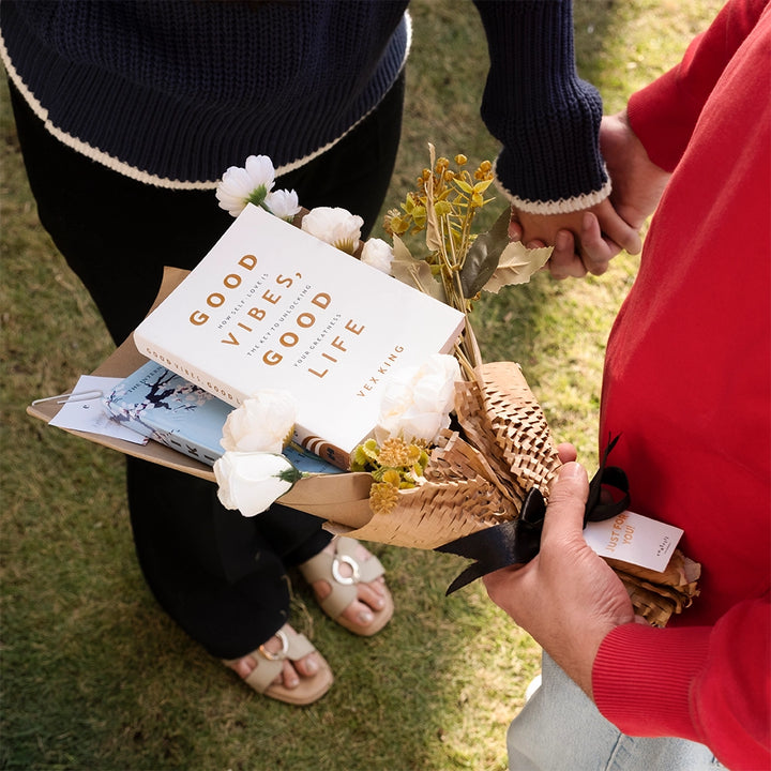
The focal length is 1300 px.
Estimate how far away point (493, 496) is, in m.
1.052
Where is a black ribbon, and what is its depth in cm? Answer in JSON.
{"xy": [531, 526], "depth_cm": 105.8}
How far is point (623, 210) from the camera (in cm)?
154.5
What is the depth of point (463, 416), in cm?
103.8
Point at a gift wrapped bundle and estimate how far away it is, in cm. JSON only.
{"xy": [373, 376], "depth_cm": 102.1}
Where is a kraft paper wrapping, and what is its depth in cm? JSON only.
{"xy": [450, 477], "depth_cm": 101.2}
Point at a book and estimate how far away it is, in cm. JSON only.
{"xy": [295, 330], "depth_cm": 104.1}
